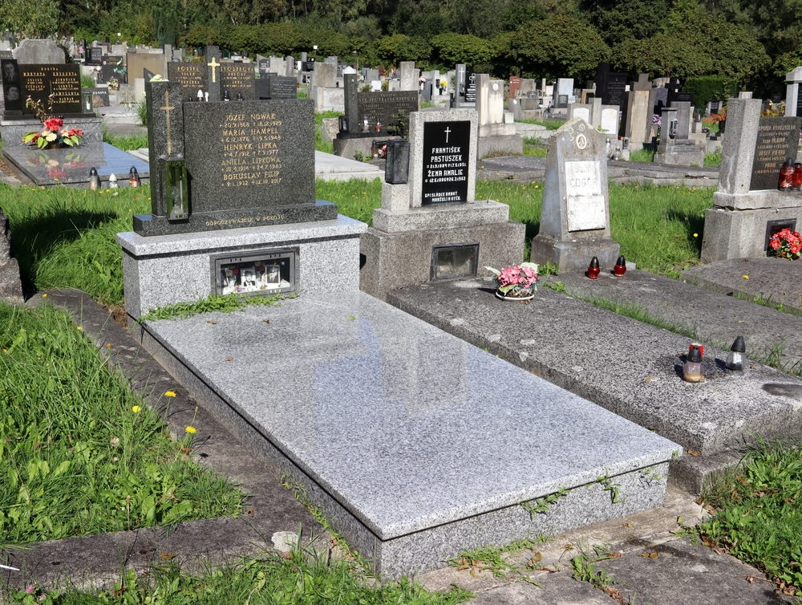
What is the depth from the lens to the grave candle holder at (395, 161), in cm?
719.1
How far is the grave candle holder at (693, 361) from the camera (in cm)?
509.8
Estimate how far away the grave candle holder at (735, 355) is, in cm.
527.0
